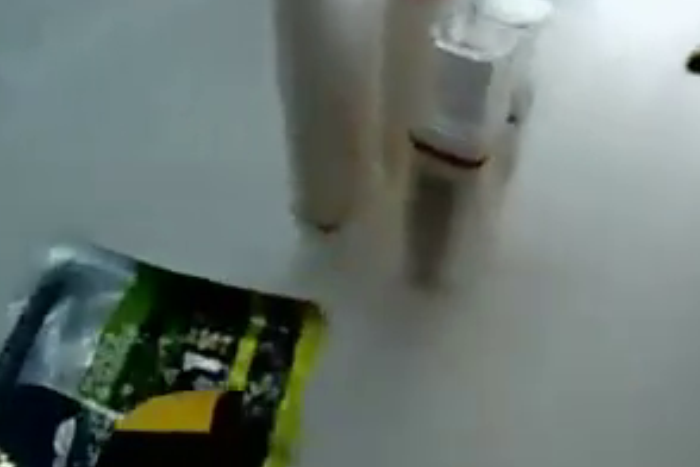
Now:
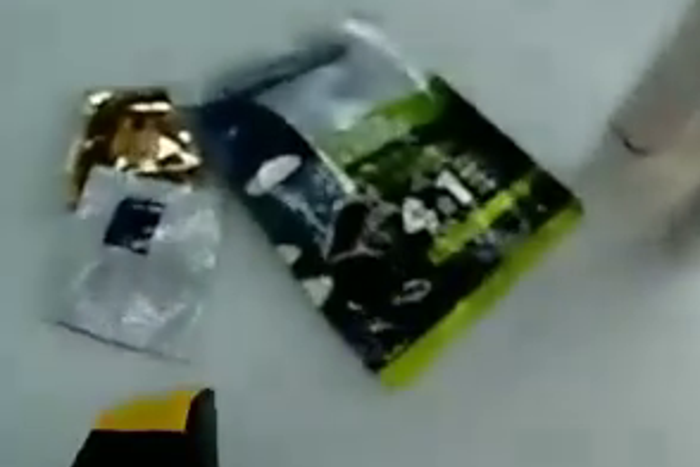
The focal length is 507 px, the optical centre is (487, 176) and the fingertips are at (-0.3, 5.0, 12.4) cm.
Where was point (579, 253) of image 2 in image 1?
[344, 349]
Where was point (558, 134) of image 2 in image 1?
[267, 246]
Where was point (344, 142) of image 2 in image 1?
[96, 378]
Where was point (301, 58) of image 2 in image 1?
[28, 316]
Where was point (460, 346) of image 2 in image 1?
out of view
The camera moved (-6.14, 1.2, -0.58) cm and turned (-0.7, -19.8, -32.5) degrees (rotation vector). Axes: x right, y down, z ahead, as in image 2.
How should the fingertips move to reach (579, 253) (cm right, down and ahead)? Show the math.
Match in image 1: (344, 349)
Lens distortion: too large to triangulate
Estimated depth ≈ 21.3 cm
Right of the camera = (x − centre x) × depth ÷ focal length = (579 − 487) × 21.3 ÷ 507 = 3.9 cm
Down from the camera = (y − centre y) × depth ÷ focal length = (253 − 176) × 21.3 ÷ 507 = 3.2 cm
Offset = (right, down, depth) − fingertips = (3.9, 3.2, 21.3) − (-0.3, 5.0, 12.4) = (4.2, -1.8, 8.9) cm
Would closing now pinch that exact spot? no
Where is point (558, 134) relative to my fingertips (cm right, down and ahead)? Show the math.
Match in image 1: (267, 246)
Lens distortion: too large to triangulate
Estimated depth ≈ 25.3 cm
Right of the camera = (x − centre x) × depth ÷ focal length = (558 − 487) × 25.3 ÷ 507 = 3.5 cm
Down from the camera = (y − centre y) × depth ÷ focal length = (134 − 176) × 25.3 ÷ 507 = -2.1 cm
Offset = (right, down, depth) − fingertips = (3.5, -2.1, 25.3) − (-0.3, 5.0, 12.4) = (3.8, -7.1, 12.9) cm
Would closing now pinch that exact spot? no
